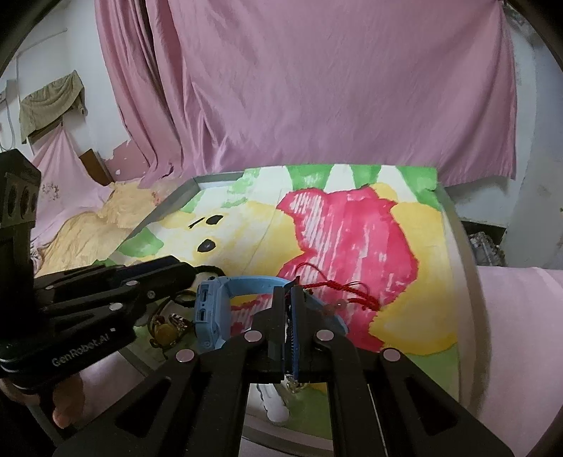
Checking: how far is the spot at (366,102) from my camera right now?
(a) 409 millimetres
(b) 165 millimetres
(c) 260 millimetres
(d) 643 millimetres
d
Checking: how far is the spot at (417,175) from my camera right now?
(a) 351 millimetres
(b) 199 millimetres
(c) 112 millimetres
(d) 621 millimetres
b
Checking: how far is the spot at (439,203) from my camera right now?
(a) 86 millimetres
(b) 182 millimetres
b
